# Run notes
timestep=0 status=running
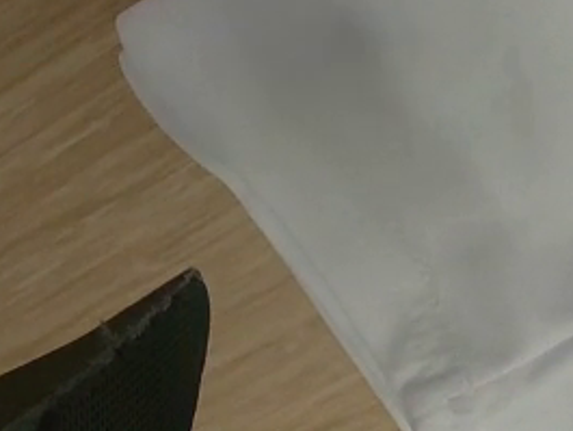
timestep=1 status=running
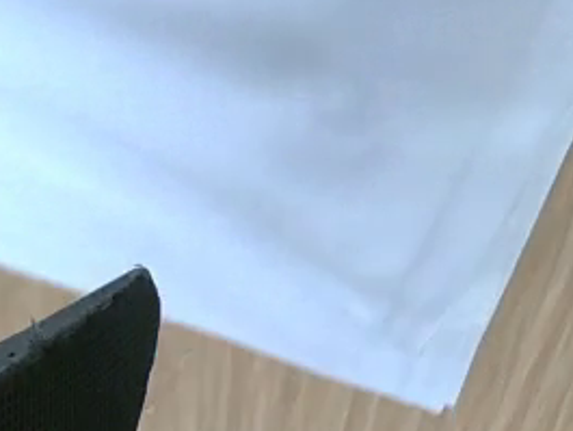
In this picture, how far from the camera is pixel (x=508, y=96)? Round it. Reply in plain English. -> Measured from the camera, pixel (x=508, y=96) is 25 centimeters away.
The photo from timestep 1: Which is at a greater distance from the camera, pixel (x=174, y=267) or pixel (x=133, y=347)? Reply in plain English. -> In terms of distance to the camera, between pixel (x=174, y=267) and pixel (x=133, y=347) the larger belongs to pixel (x=174, y=267).
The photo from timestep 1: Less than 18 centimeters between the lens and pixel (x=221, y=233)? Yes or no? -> No
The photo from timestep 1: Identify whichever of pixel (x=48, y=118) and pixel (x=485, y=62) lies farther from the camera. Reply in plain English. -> Of the pair pixel (x=48, y=118) and pixel (x=485, y=62), the one farther out is pixel (x=48, y=118).
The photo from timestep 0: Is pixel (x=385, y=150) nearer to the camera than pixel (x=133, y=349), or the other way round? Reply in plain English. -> Comparing pixel (x=133, y=349) with pixel (x=385, y=150), the nearer to the camera is pixel (x=133, y=349).
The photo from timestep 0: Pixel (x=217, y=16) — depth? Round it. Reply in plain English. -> The z-distance from the camera to pixel (x=217, y=16) is 18 centimeters.
